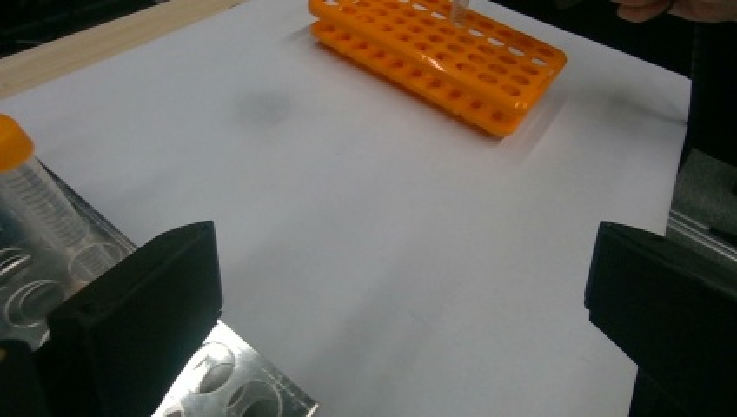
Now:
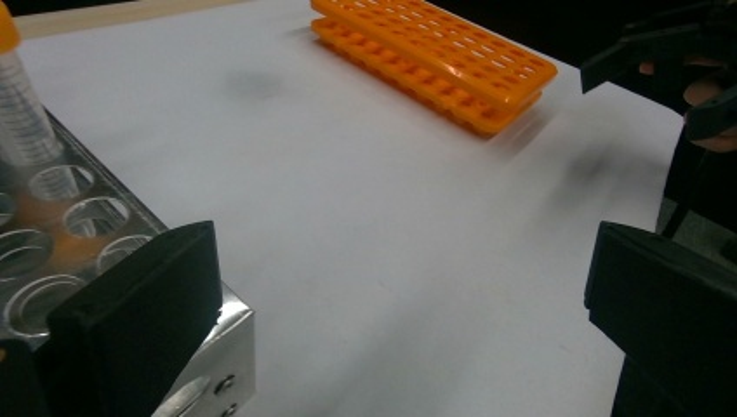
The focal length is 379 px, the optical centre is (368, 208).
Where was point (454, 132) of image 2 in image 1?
[465, 137]
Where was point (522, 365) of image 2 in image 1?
[543, 383]
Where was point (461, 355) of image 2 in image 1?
[488, 379]
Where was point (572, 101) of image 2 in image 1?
[583, 81]
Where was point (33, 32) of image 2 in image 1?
[36, 68]
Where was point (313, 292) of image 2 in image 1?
[349, 332]
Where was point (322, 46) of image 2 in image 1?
[324, 48]
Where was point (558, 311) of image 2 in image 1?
[575, 324]
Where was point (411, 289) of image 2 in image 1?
[437, 318]
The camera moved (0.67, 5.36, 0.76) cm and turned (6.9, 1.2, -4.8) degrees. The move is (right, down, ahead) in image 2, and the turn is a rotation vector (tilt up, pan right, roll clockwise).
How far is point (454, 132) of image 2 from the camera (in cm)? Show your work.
Match in image 1: (465, 137)
Lens distortion: small
Corrected for the turn = (465, 137) rotated by (-6.9, -1.2, 4.8) degrees = (459, 191)
Parallax in y = 191 - 132 = 59 px
Pixels from centre = 191 - 208 = -17 px
Depth = (focal length * move down - pixels from centre * move ahead) / parallax = (379 * 5.36 - (-17) * 0.76) / 59 = (2031.44 - (-12.92)) / 59 = 2044.36 / 59 = 34.7 cm
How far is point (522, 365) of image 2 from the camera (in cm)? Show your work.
Match in image 1: (543, 383)
Lens distortion: small
Corrected for the turn = (543, 383) rotated by (-6.9, -1.2, 4.8) degrees = (527, 455)
Parallax in y = 455 - 365 = 90 px
Pixels from centre = 455 - 208 = 247 px
Depth = (focal length * move down - pixels from centre * move ahead) / parallax = (379 * 5.36 - 247 * 0.76) / 90 = (2031.44 - 187.72) / 90 = 1843.72 / 90 = 20.5 cm
